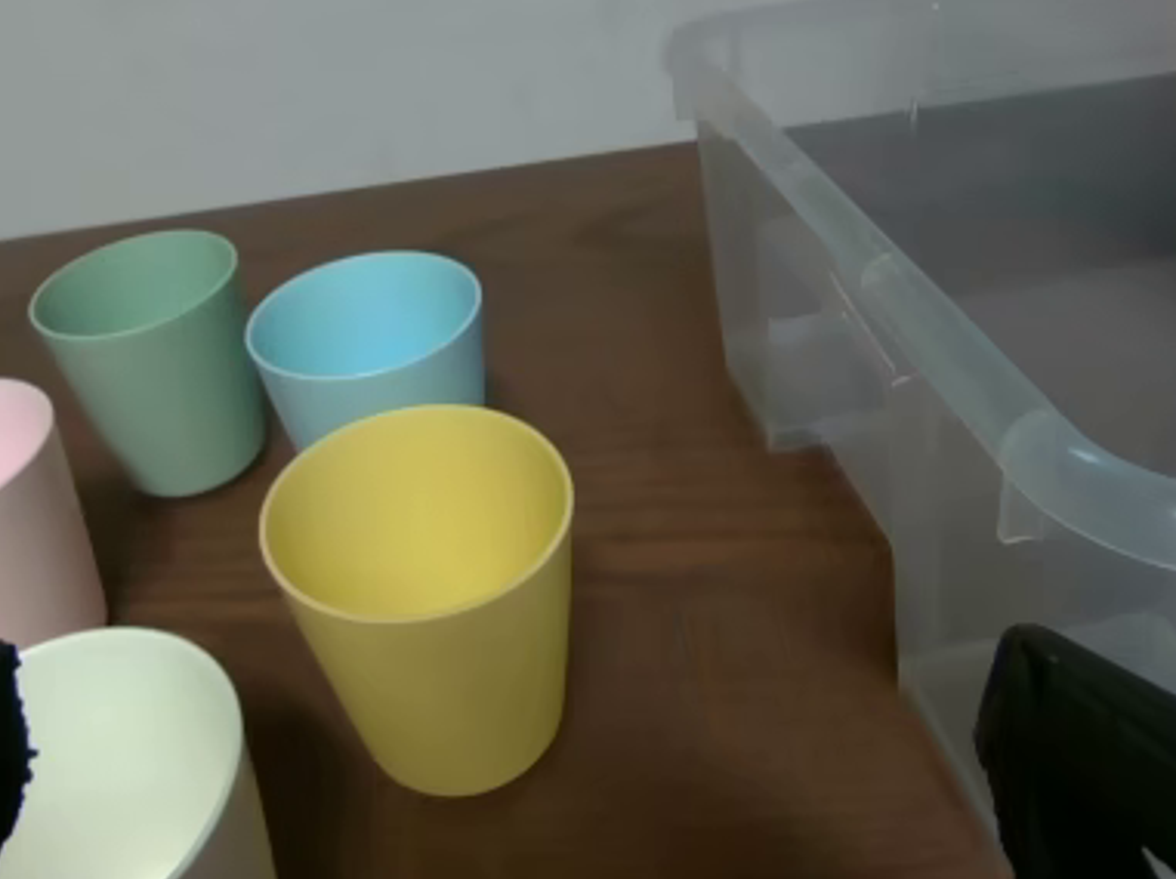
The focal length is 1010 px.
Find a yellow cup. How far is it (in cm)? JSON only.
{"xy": [418, 513], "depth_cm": 28.5}
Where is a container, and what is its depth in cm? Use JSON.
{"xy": [1149, 482], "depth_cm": 14.8}
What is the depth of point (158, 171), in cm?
59.7
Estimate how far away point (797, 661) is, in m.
0.287
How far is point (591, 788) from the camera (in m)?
0.263
